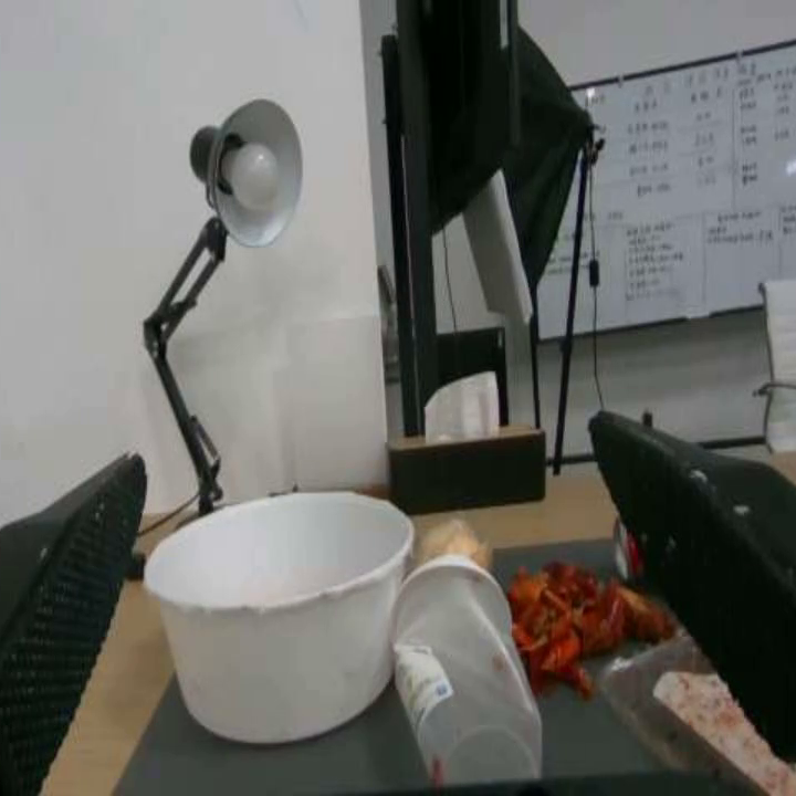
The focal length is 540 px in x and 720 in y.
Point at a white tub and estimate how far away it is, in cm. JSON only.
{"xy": [270, 628], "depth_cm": 35.8}
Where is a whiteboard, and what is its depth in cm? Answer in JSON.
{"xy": [723, 186], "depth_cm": 246.4}
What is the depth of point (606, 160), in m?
2.50
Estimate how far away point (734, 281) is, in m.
2.50
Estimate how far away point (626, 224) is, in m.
2.51
